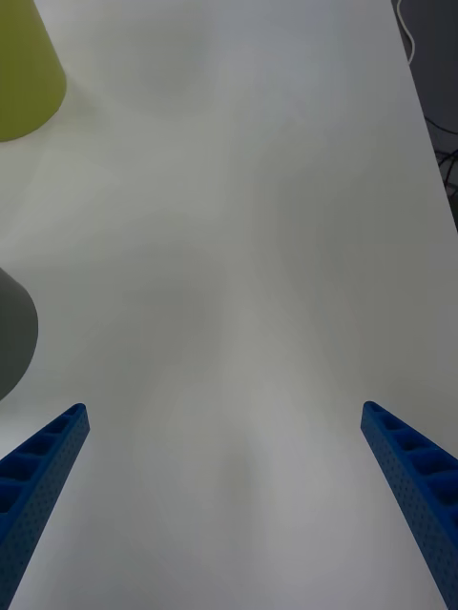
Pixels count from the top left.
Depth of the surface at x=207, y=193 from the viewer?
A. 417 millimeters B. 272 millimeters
A
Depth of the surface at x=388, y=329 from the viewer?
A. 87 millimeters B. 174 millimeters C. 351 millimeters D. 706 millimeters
C
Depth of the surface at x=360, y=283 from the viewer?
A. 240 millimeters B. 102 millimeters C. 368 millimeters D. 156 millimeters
C
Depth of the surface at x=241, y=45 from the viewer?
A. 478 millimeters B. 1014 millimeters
A
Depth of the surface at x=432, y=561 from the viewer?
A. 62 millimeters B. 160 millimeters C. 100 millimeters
C
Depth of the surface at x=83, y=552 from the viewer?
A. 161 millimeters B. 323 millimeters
B
